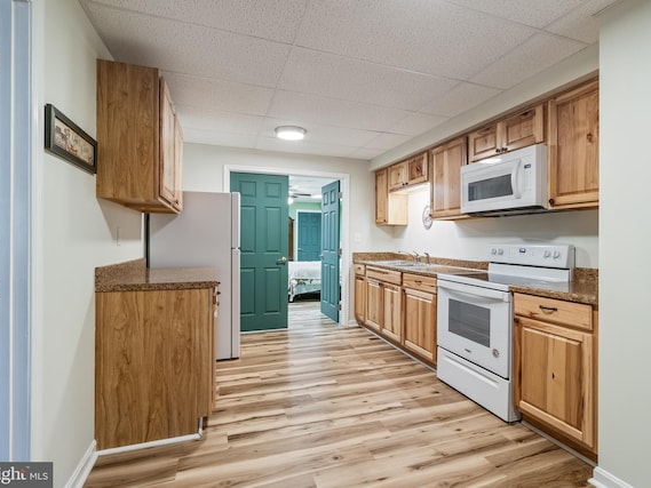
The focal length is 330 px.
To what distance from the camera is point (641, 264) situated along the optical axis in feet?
4.72

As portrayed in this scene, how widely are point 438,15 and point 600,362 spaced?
195cm

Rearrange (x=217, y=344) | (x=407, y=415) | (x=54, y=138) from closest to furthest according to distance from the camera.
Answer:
(x=54, y=138), (x=407, y=415), (x=217, y=344)

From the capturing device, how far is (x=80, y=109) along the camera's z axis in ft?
5.54

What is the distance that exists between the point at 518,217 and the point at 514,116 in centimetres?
86

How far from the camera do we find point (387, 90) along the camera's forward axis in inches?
99.9

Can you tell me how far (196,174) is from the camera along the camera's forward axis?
407cm

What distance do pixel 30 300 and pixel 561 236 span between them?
3084mm

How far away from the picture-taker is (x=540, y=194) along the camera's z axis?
2214 millimetres

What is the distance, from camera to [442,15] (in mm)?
1659

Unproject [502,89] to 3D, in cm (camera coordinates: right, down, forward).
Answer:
(136, -118, 246)

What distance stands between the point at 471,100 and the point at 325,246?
10.3 feet

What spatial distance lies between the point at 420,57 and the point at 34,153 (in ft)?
6.69

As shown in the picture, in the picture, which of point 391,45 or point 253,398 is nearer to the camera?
point 391,45

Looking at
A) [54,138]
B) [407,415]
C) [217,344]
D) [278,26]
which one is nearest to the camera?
[54,138]

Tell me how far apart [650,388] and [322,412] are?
71.4 inches

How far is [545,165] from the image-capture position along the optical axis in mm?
2207

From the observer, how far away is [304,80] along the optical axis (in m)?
2.41

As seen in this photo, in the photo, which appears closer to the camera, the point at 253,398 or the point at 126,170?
the point at 126,170

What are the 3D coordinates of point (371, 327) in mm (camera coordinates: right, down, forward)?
(590, 1062, 4157)

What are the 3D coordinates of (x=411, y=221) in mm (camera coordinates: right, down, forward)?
(1186, -314, 4466)

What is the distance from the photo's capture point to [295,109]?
295 cm

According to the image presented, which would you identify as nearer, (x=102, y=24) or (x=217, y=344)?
(x=102, y=24)
